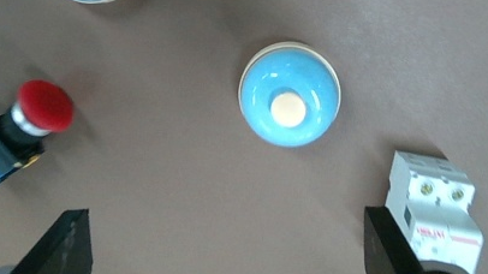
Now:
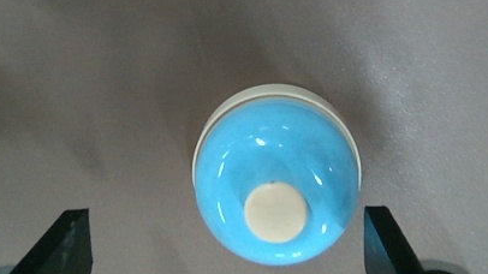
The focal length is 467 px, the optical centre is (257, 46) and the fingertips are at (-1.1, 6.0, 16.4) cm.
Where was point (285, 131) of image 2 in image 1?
[285, 65]
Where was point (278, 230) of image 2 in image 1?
[292, 119]
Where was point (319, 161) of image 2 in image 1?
[307, 77]
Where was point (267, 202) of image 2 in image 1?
[282, 105]
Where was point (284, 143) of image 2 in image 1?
[286, 72]
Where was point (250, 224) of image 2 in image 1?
[276, 120]
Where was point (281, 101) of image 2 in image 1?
[282, 50]
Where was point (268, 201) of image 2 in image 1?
[283, 104]
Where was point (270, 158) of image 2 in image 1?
[279, 81]
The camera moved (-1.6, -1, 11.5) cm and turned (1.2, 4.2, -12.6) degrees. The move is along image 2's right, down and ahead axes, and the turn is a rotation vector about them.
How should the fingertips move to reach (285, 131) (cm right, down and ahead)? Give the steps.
Same point in image 1: (285, 65)
Lens distortion: small
With the camera's turn undone = (285, 65) rotated by (-1.2, -4.2, 12.6) degrees = (245, 77)
Parallax in y = 77 - 131 = -54 px
Pixels from centre = 77 - 46 = 31 px
Depth = (focal length * move down - pixels from centre * move ahead) / parallax = (467 * (-1) - 31 * 11.5) / (-54) = (-467 - 356.5) / (-54) = -823.5 / (-54) = 15.2 cm
Right of the camera = (x - centre x) * depth / focal length = (285 - 257) * 15.2 / 467 = 0.9 cm
Down from the camera = (y - centre y) * depth / focal length = (131 - 46) * 15.2 / 467 = 2.8 cm
From the fingertips = (right, down, depth) - fingertips = (0.9, 2.8, 15.2) - (-1.1, 6.0, 16.4) = (2.0, -3.2, -1.2) cm
Between the fingers? no
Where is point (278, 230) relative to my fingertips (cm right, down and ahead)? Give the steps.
Same point in image 1: (292, 119)
Lens distortion: small
With the camera's turn undone = (292, 119) rotated by (-1.2, -4.2, 12.6) degrees = (240, 131)
Parallax in y = 131 - 230 = -99 px
Pixels from centre = 131 - 46 = 85 px
Depth = (focal length * move down - pixels from centre * move ahead) / parallax = (467 * (-1) - 85 * 11.5) / (-99) = (-467 - 977.5) / (-99) = -1444.5 / (-99) = 14.6 cm
Right of the camera = (x - centre x) * depth / focal length = (278 - 257) * 14.6 / 467 = 0.7 cm
Down from the camera = (y - centre y) * depth / focal length = (230 - 46) * 14.6 / 467 = 5.8 cm
From the fingertips = (right, down, depth) - fingertips = (0.7, 5.8, 14.6) - (-1.1, 6.0, 16.4) = (1.8, -0.2, -1.8) cm
Between the fingers? yes
